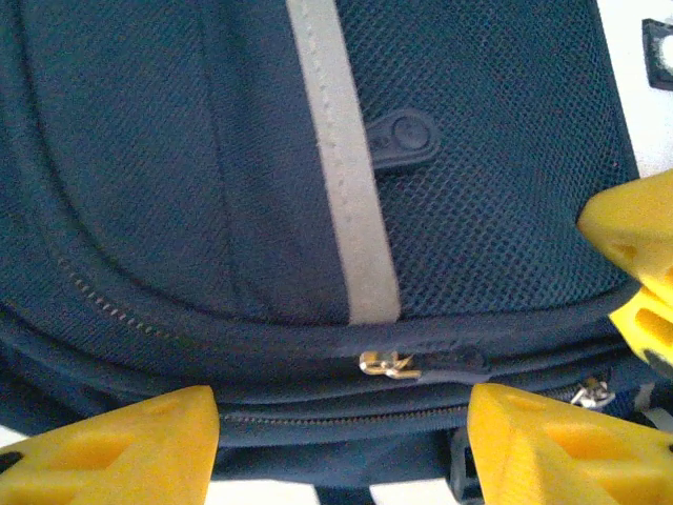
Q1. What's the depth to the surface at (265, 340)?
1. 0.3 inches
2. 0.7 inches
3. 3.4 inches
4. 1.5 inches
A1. 3

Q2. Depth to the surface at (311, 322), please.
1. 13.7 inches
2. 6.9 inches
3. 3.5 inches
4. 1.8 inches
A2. 3

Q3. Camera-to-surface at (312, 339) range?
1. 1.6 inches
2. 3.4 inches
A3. 2

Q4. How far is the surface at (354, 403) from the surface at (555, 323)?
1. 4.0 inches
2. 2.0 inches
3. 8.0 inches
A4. 2

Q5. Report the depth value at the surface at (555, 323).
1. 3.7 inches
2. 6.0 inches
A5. 1

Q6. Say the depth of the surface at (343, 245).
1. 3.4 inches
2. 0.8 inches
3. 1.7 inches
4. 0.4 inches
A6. 1

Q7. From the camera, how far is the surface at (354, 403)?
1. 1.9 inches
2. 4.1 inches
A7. 2

